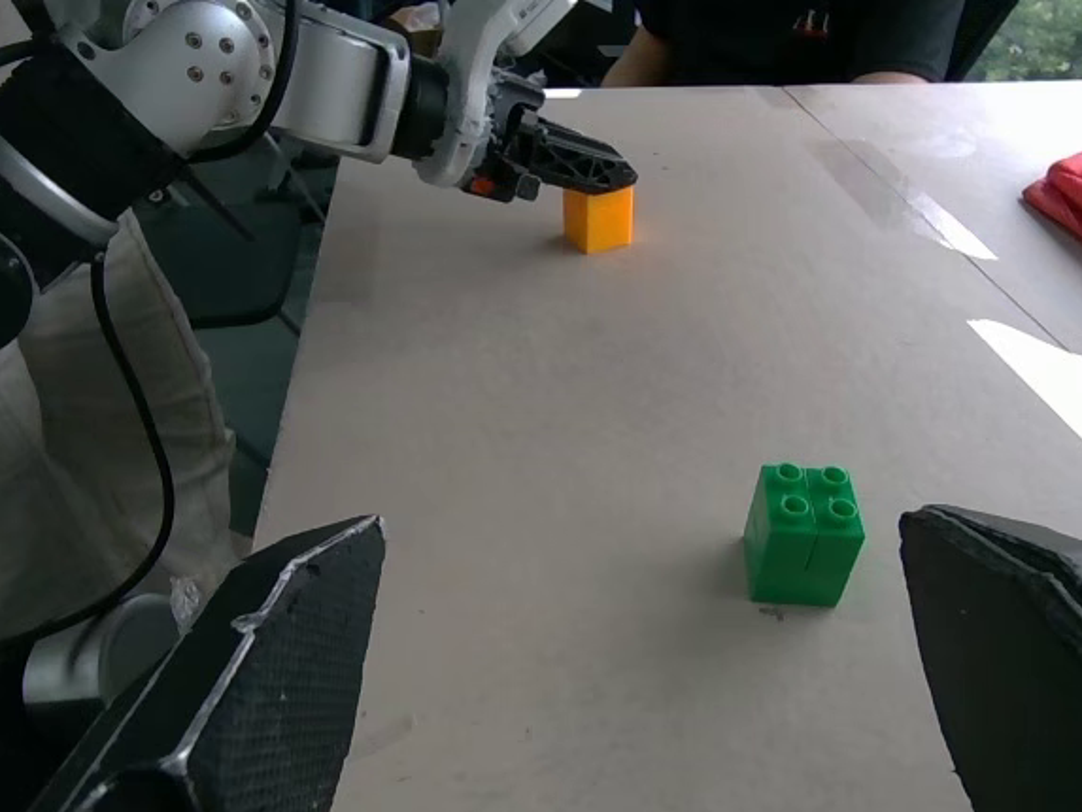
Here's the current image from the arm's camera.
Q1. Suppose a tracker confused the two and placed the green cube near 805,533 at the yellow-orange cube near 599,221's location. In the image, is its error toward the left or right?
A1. left

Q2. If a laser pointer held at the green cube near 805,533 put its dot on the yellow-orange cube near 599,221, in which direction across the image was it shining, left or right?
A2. left

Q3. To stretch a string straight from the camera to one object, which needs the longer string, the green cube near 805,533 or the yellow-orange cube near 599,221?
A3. the yellow-orange cube

